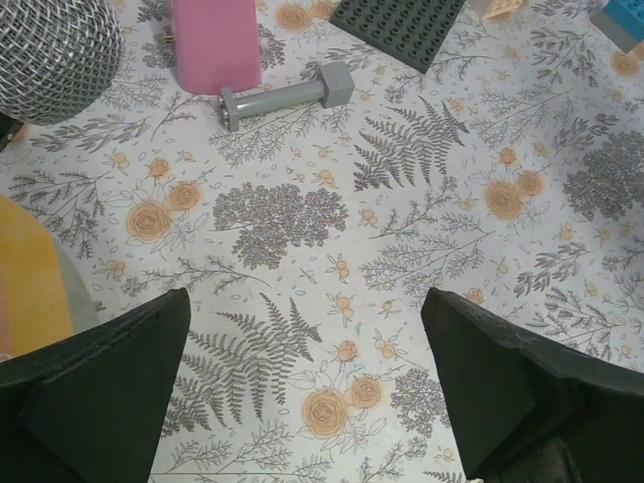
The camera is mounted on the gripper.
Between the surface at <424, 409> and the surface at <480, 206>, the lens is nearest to the surface at <424, 409>.
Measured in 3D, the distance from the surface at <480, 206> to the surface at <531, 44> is 9.6 inches.
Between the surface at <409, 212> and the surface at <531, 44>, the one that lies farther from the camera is the surface at <531, 44>.
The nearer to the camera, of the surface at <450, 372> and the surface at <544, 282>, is the surface at <450, 372>.
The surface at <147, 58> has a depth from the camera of 17.8 inches.
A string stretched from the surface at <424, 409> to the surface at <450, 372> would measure 11.5 inches.
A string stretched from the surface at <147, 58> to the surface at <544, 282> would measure 18.8 inches.
